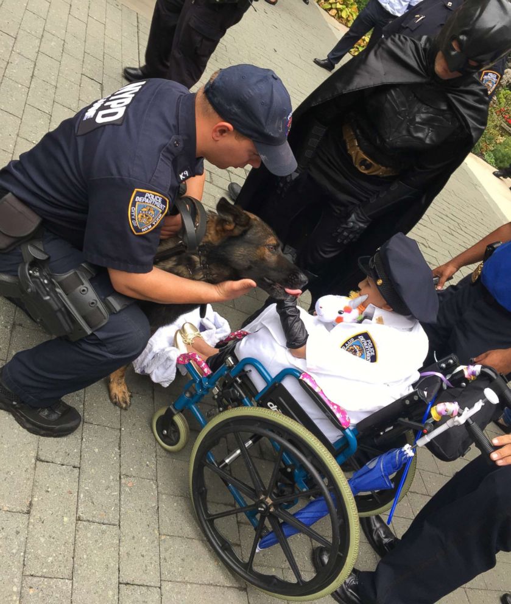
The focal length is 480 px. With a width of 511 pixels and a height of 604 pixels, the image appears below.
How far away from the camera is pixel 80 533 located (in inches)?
86.7

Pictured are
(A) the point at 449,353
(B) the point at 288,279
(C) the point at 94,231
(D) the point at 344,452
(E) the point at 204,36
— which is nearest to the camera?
(C) the point at 94,231

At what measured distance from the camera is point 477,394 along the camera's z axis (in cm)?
224

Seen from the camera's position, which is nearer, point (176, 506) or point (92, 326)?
point (92, 326)

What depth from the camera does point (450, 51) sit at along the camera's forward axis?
2.74 m

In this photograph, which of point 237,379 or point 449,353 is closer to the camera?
point 237,379

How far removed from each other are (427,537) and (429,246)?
19.3 ft

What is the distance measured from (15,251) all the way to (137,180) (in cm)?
72

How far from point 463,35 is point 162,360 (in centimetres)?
253

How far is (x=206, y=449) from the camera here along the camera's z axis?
238cm

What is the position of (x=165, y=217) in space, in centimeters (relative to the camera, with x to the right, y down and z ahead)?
(-43, -40, 230)

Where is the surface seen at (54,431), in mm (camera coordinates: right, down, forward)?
(-1017, 655, 2434)

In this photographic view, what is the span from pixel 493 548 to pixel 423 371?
0.86 m

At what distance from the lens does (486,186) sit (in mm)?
12094

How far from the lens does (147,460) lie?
2697 millimetres

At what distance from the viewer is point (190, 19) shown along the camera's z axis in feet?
13.7

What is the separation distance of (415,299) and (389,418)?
23.1 inches

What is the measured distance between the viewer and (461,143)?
309 cm

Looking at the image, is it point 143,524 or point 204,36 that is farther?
point 204,36

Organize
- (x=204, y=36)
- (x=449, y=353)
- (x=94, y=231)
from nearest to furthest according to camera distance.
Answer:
(x=94, y=231) → (x=449, y=353) → (x=204, y=36)

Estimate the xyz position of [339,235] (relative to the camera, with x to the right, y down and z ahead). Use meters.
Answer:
(0.62, -0.49, 3.55)

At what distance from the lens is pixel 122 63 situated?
226 inches

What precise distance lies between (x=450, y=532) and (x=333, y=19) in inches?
571
